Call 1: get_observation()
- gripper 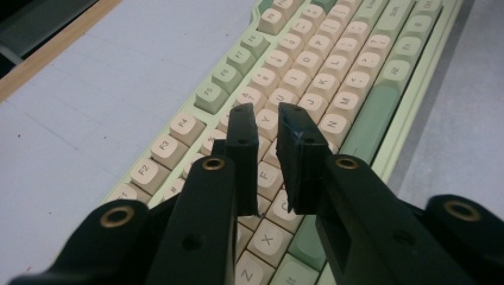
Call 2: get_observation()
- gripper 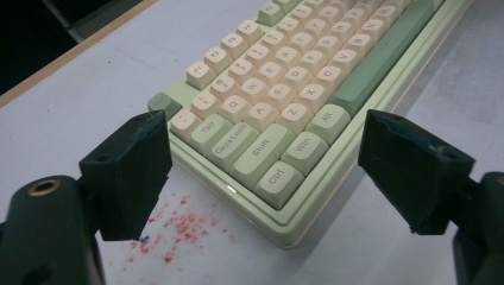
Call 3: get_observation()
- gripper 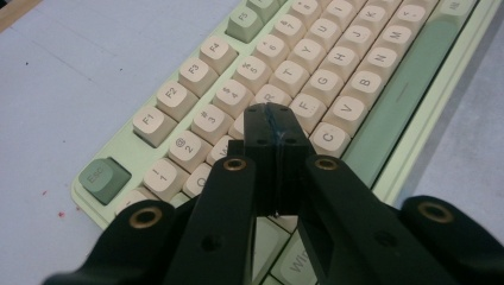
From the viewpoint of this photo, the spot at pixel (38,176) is 18.1 centimeters away.
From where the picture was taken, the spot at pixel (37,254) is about 15.5 centimeters away.
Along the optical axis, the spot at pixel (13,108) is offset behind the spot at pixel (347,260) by 16.1 centimeters.
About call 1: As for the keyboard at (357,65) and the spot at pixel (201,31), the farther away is the spot at pixel (201,31).
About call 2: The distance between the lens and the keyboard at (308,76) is 17.1 centimeters.
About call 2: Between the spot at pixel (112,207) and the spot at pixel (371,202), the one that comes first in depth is the spot at pixel (112,207).
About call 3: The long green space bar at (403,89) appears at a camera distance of 12.9 centimeters.
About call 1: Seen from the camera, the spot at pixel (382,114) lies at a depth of 15.1 centimeters.
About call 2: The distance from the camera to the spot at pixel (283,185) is 12.9 centimeters.
